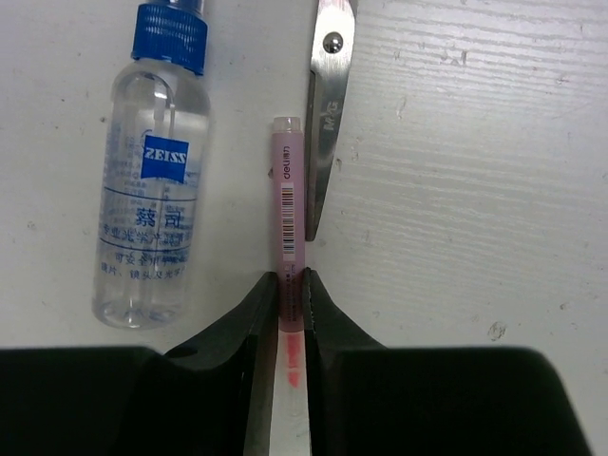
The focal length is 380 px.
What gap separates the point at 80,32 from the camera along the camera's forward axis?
0.14 meters

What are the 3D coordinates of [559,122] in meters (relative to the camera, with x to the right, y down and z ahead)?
(0.089, -0.038, 0.131)

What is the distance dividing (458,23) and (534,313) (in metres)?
0.11

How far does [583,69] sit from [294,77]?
0.10 metres

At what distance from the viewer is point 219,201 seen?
0.15 meters

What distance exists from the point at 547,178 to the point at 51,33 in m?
0.19

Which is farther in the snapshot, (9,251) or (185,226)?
(9,251)

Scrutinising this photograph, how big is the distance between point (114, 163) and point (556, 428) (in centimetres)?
12.6

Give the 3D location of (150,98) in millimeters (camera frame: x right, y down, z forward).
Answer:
(-48, -40, 114)

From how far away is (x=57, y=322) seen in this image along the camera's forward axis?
162 mm

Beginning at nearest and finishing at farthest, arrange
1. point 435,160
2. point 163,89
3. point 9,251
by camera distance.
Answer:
1. point 163,89
2. point 435,160
3. point 9,251

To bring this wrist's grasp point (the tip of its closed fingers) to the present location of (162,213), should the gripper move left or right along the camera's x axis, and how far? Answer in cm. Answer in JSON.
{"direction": "left", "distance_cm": 4.2}

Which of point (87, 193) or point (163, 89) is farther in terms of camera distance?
point (87, 193)

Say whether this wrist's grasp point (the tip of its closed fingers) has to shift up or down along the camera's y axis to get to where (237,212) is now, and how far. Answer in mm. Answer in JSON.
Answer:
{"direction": "up", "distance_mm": 26}

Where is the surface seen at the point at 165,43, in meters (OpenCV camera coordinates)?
(-0.043, -0.058, 0.115)

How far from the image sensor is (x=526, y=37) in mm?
126

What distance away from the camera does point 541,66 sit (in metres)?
0.13

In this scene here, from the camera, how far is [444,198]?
0.14 m

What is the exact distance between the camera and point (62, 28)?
136 millimetres

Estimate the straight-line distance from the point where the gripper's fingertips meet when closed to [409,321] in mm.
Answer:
50

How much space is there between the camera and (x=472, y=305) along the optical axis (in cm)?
14.7

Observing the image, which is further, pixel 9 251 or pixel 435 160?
pixel 9 251

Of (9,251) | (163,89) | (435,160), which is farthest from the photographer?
(9,251)

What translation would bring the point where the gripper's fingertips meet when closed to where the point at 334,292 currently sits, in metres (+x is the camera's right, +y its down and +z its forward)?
(0.017, 0.005, 0.001)

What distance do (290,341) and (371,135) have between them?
0.09 metres

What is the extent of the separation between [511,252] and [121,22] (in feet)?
0.55

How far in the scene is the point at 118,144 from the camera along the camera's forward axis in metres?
0.12
